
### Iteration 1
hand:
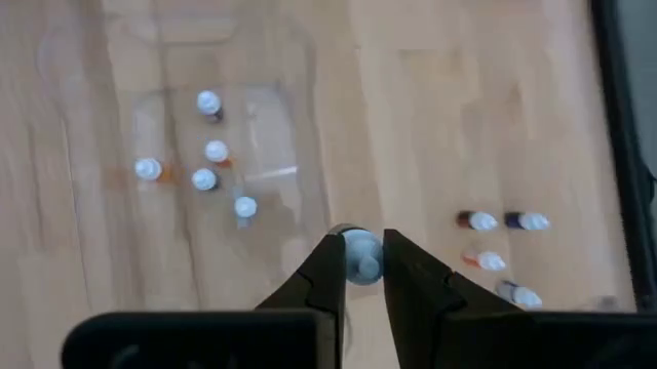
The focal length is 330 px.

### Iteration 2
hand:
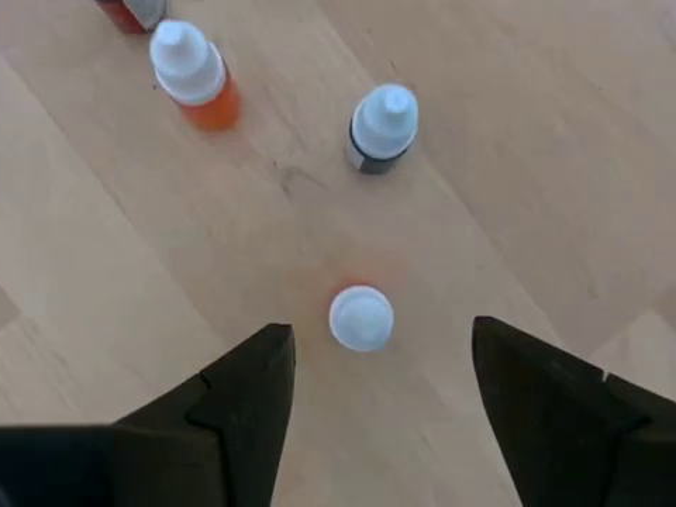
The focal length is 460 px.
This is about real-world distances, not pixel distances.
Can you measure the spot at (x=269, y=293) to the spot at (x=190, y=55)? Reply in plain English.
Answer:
Estimated: 2.9 in.
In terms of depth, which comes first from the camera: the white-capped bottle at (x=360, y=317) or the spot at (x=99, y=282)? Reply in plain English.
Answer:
It's the white-capped bottle at (x=360, y=317).
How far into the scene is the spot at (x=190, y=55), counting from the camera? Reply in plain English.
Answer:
Looks like 4.3 in.
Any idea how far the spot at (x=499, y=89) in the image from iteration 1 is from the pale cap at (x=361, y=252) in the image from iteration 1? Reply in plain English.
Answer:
approx 13.9 in
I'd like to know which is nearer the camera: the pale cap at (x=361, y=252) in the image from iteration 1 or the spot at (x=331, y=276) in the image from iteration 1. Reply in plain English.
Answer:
the spot at (x=331, y=276) in the image from iteration 1
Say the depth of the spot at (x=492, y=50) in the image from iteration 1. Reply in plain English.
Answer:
Somewhere near 14.7 in.
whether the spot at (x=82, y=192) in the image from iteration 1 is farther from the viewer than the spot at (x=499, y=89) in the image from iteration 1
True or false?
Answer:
false
